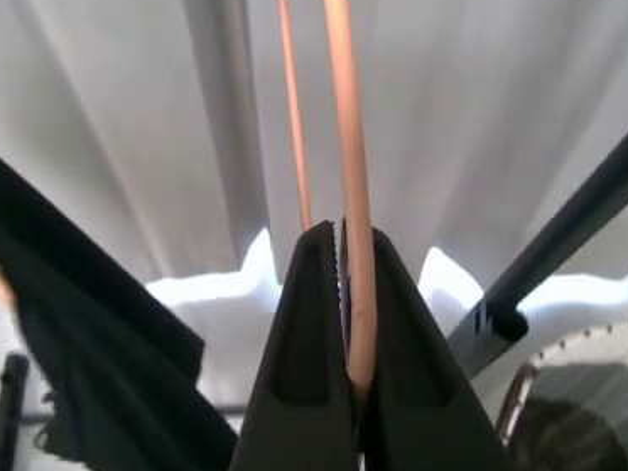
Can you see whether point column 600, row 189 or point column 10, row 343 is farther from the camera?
Point column 10, row 343.
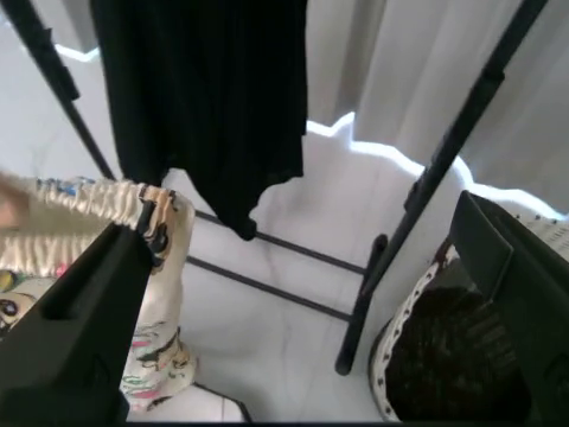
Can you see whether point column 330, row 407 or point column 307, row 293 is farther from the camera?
Point column 307, row 293.
